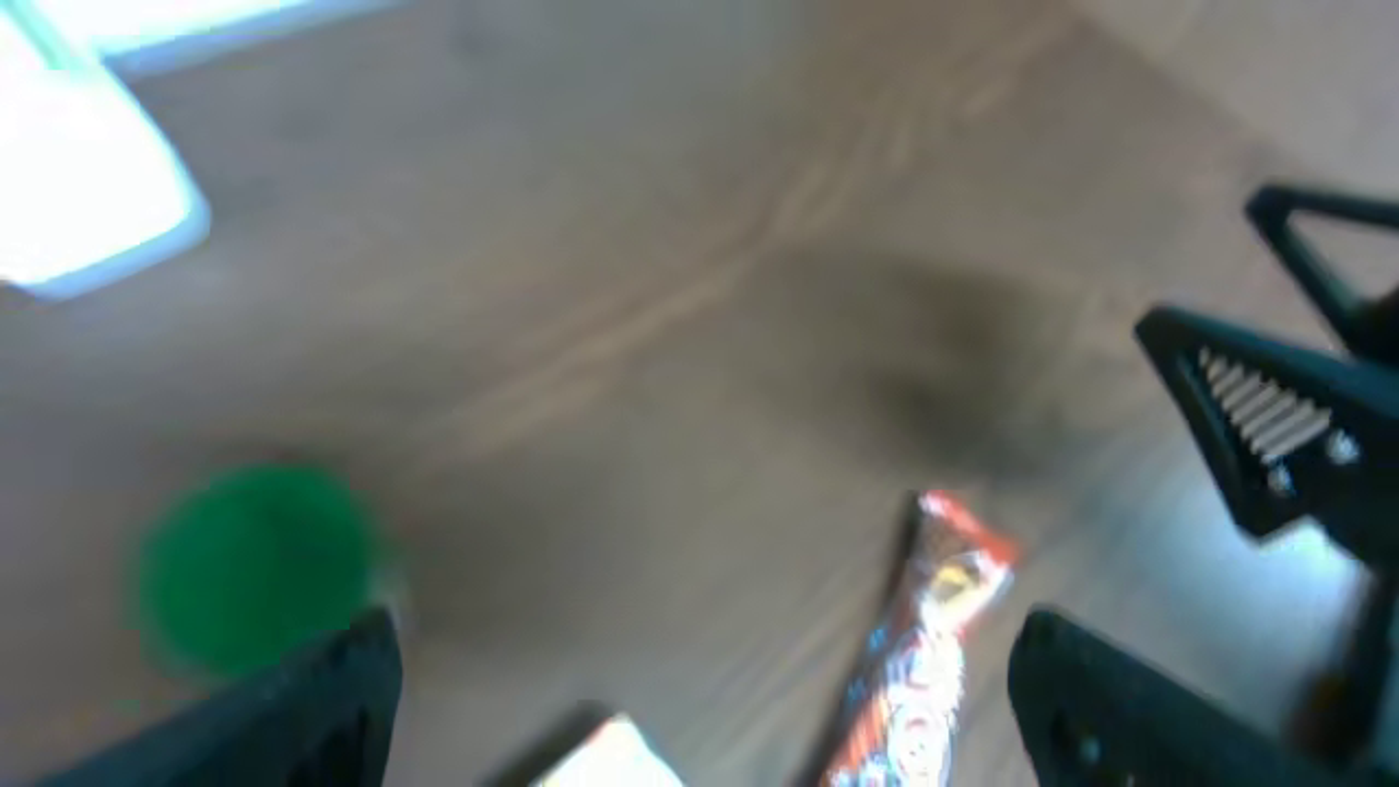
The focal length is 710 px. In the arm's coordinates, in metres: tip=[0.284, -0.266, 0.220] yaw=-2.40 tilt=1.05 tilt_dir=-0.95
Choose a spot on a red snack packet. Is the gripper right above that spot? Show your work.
Red snack packet: pixel (906, 689)
Where the gripper would land: (584, 785)
Offset right in the image ≈ 0.135 m
Offset up in the image ≈ 0.038 m
Image right, in the arm's axes = (cos(yaw), sin(yaw)) = (cos(-2.40), sin(-2.40)) = (-0.737, -0.675)
Image up, in the arm's axes = (-sin(yaw), cos(yaw)) = (0.675, -0.737)
Move = offset right × image right + offset up × image up = 0.135 × (-0.737, -0.675) + 0.038 × (0.675, -0.737) = (-0.074, -0.119) m
New position = tip + move = (0.284, -0.266) + (-0.074, -0.119) = (0.210, -0.385) m
Distance to move = √((-0.074)² + (-0.119)²) = 0.140 m
Lined up (within 0.02 m)? 0.140 ≥ 0.02, so no
